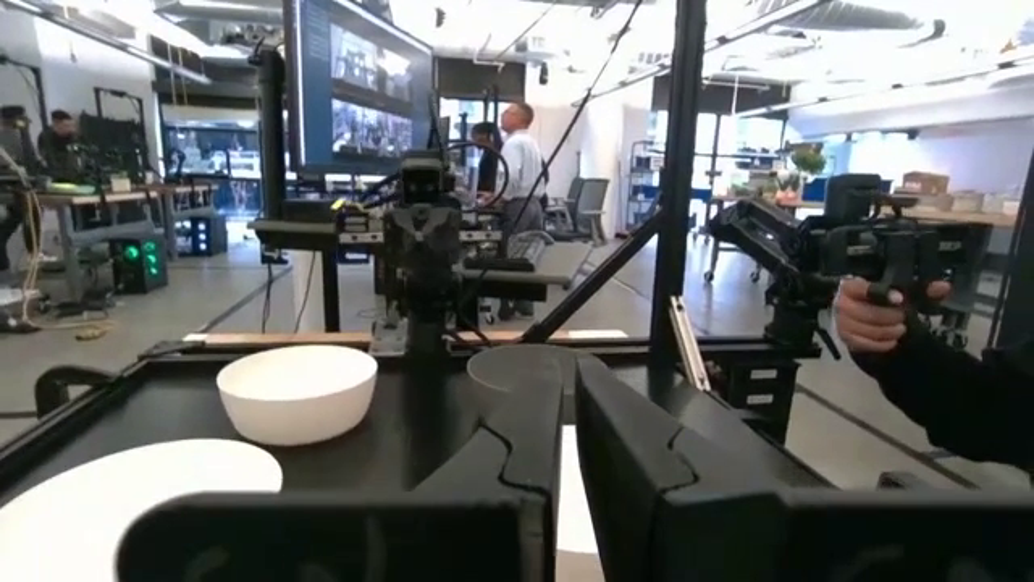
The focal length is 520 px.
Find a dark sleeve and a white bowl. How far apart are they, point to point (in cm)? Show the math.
Dark sleeve: pixel (963, 395), depth ≈ 52.3 cm
White bowl: pixel (317, 406), depth ≈ 49.4 cm
Gap across the image ≈ 64.1 cm
Depth gap = 52.3 − 49.4 = 2.9 cm
Distance = √(gap across the image² + depth gap²) = √(64.1² + 2.9²) = 64.2 cm
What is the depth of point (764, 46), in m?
4.886
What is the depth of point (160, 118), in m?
4.888
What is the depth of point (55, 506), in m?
0.334
